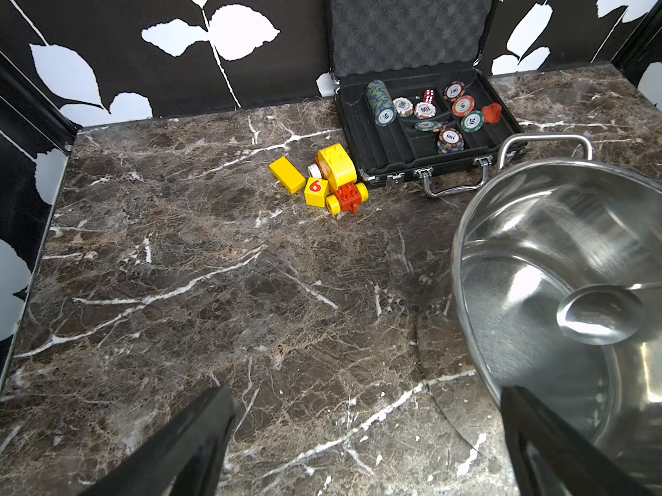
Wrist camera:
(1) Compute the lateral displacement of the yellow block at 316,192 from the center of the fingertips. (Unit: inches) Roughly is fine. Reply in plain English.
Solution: It comes to 3 in left.
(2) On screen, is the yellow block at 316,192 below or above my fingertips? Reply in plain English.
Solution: The yellow block at 316,192 appears above the fingertips in the image.
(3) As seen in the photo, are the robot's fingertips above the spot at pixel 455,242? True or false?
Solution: False.
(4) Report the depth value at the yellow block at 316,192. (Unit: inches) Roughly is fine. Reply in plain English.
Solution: I'd estimate 16 in.
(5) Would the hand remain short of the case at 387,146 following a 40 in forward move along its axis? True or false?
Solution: False
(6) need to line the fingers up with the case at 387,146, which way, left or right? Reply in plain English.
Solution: Right, as far as I can tell.
